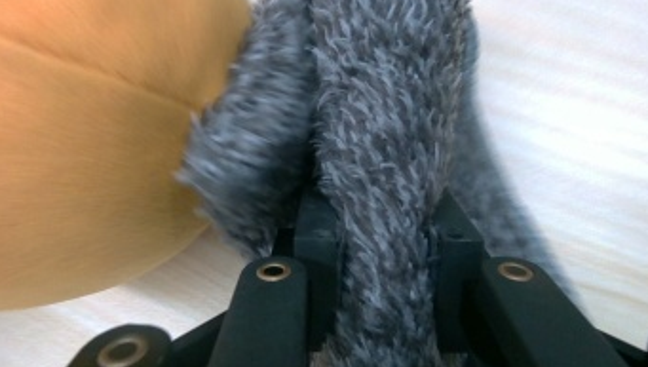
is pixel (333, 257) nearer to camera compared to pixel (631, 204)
yep
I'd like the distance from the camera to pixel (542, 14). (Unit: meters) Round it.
0.16 meters
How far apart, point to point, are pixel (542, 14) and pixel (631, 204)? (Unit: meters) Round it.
0.08 meters
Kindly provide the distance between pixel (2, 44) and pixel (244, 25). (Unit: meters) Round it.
0.05 meters
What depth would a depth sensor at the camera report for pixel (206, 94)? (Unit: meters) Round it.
0.09 meters
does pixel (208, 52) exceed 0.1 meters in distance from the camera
nope
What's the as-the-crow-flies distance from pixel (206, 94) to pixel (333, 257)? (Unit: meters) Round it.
0.04 meters
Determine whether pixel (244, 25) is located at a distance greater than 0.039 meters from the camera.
yep
